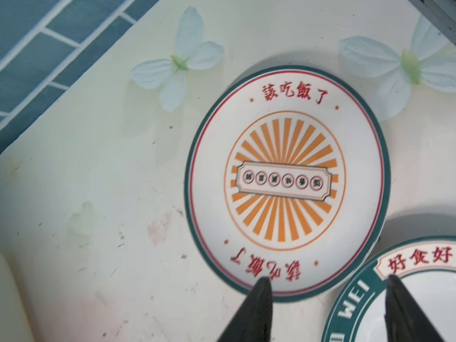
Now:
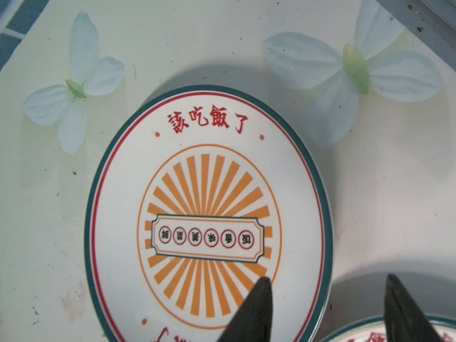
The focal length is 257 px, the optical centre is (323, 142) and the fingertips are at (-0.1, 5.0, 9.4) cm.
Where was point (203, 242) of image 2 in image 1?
[280, 183]
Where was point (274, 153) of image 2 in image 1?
[345, 120]
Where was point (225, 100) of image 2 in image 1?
[311, 78]
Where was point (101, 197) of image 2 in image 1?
[200, 145]
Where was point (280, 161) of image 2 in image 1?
[349, 126]
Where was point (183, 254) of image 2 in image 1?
[262, 192]
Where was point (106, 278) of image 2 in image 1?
[199, 206]
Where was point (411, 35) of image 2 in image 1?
[453, 46]
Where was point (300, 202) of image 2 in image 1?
[364, 157]
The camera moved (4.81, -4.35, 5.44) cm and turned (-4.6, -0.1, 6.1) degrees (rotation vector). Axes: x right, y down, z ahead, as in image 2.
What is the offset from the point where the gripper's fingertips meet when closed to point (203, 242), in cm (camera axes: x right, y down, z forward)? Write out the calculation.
Match in image 1: (280, 183)
Lens distortion: small
Without the rotation = (280, 183) rotated by (4.6, 0.1, -6.1) degrees = (284, 166)
Shift in x = 284 - 203 = 81 px
Pixels from centre = 284 - 323 = -39 px
Depth = (focal length · move right - pixels from centre · move ahead) / shift = (257 · 4.81 - (-39) · 5.44) / 81 = (1236.17 - (-212.16)) / 81 = 1448.33 / 81 = 17.9 cm
Right of the camera ≈ -8.4 cm
Down from the camera ≈ 6.5 cm
Offset = (right, down, depth) - fingertips = (-8.4, 6.5, 17.9) - (-0.1, 5.0, 9.4) = (-8.3, 1.5, 8.5) cm
Between the fingers? no
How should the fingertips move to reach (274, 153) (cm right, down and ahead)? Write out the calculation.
Match in image 1: (345, 120)
Lens distortion: small
Without the rotation = (345, 120) rotated by (4.6, 0.1, -6.1) degrees = (342, 97)
Shift in x = 342 - 274 = 68 px
Pixels from centre = 342 - 323 = 19 px
Depth = (focal length · move right - pixels from centre · move ahead) / shift = (257 · 4.81 - 19 · 5.44) / 68 = (1236.17 - 103.36) / 68 = 1132.81 / 68 = 16.7 cm
Right of the camera = (x - centre x) · depth / focal length = (274 - 323) · 16.7 / 257 = -3.2 cm
Down from the camera = (y - centre y) · depth / focal length = (153 - 142) · 16.7 / 257 = 0.7 cm
Offset = (right, down, depth) - fingertips = (-3.2, 0.7, 16.7) - (-0.1, 5.0, 9.4) = (-3.1, -4.3, 7.3) cm
Between the fingers? no
